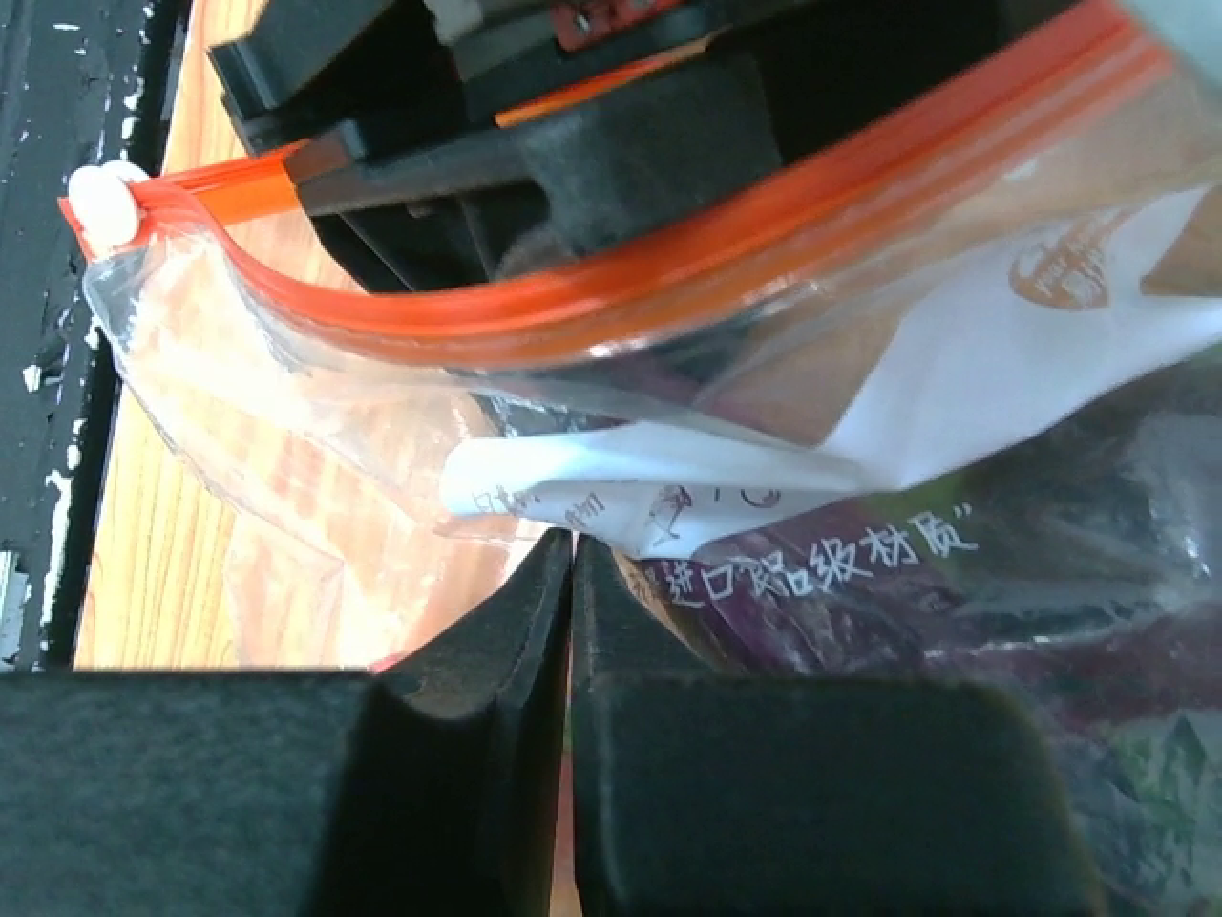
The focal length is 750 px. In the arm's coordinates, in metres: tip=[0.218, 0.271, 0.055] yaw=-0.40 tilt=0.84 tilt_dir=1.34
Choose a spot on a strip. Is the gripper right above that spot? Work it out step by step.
Strip: at (631, 268)
Spot straight below the gripper: (609, 524)
Offset right in the image ≈ 0.021 m
Offset up in the image ≈ 0.042 m
Image right, in the arm's axes = (cos(yaw), sin(yaw)) = (cos(-0.40), sin(-0.40)) = (0.921, -0.389)
Image up, in the arm's axes = (-sin(yaw), cos(yaw)) = (0.389, 0.921)
Move = offset right · image right + offset up · image up = 0.021 · (0.921, -0.389) + 0.042 · (0.389, 0.921) = (0.036, 0.031) m
Goal = tip + move = (0.218, 0.271) + (0.036, 0.031) = (0.254, 0.302) m
Length of the move = √(0.036² + 0.031²) = 0.048 m
Lined up (within 0.02 m)? 0.048 ≥ 0.02, so no
